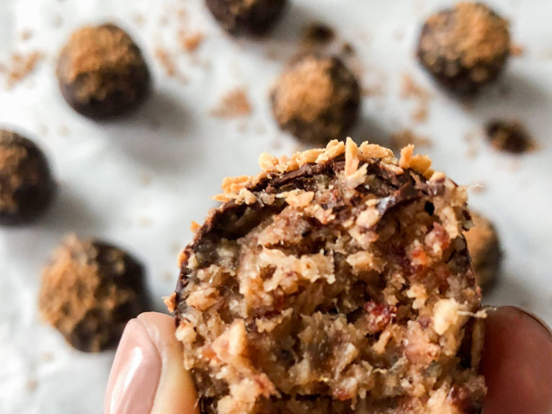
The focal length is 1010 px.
From where this photo was taken, how far away is the chocolate covered ball @ column 91, row 292? No need to be exact.
27 centimetres
Depth of the chocolate crumb @ column 509, row 136 from the viewer? No need to be exact.
30 centimetres
What distance is pixel column 297, row 239 from the camera at? No need to be exact.
18 centimetres
For this image, is pixel column 87, row 204 less than 14 centimetres away from the camera?
No
depth from camera for pixel column 281, row 179
No need to be exact.
18 centimetres
Find the real distance, not the image one, between the chocolate covered ball @ column 91, row 292 and the chocolate crumb @ column 509, row 136. No need to be exact.
13 centimetres
how far is it pixel column 429, row 84 to pixel column 281, row 179
No need to be exact.
13 centimetres
